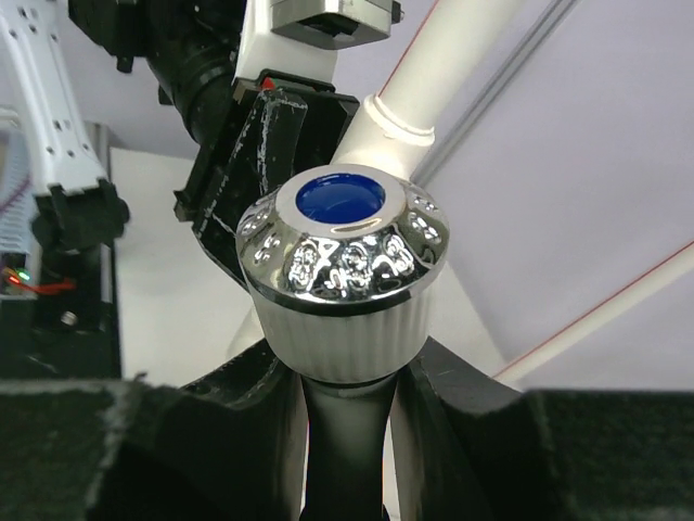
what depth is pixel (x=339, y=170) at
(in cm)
8.5 centimetres

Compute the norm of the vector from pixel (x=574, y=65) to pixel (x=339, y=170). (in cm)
90.5 centimetres

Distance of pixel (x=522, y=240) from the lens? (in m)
0.884 metres

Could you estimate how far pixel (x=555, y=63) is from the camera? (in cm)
82.7 centimetres

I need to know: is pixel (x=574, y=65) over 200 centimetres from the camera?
Nope

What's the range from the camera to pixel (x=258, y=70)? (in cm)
19.5 centimetres

